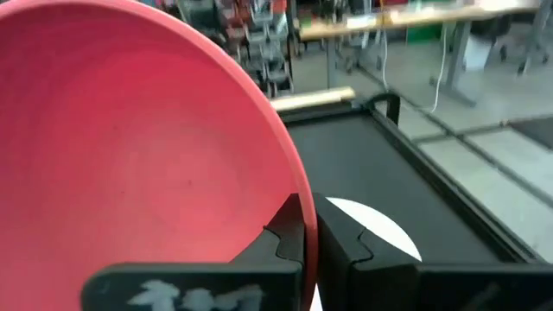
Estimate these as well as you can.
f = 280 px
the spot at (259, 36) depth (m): 1.92
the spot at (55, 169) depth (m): 0.13
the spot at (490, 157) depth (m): 1.71
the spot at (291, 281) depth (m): 0.04
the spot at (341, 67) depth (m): 3.25
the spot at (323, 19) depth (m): 2.29
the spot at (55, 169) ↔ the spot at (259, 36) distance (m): 1.97
